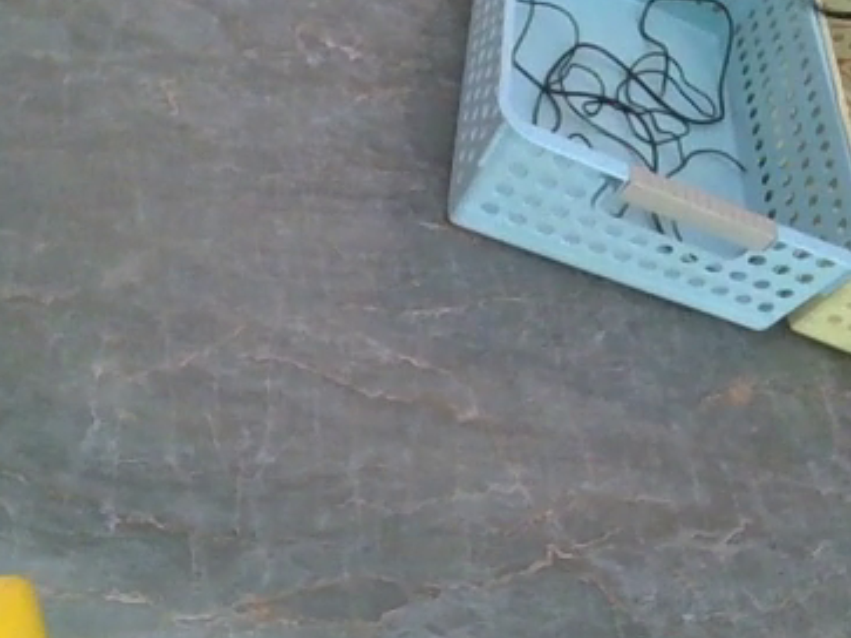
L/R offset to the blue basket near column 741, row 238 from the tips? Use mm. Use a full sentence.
With respect to the gripper tips, the lateral displacement of the blue basket near column 741, row 238 is 114 mm to the right.
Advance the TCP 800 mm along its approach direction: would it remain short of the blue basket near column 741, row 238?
no
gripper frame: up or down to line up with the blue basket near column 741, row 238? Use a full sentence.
In the tool frame, the vertical direction toward the blue basket near column 741, row 238 is down.
